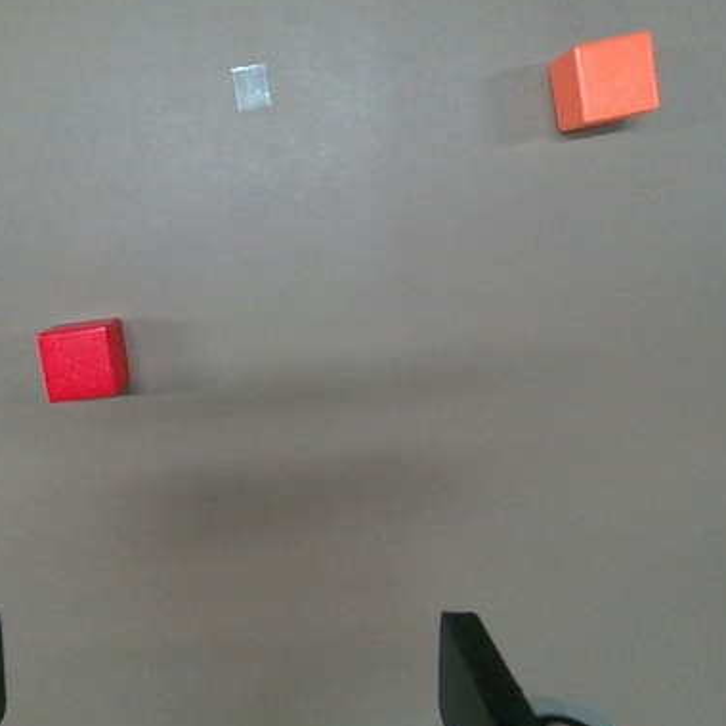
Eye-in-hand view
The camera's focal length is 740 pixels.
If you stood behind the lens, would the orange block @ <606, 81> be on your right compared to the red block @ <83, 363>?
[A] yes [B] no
[A] yes
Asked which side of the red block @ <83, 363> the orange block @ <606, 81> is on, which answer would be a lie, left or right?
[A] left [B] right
[A] left
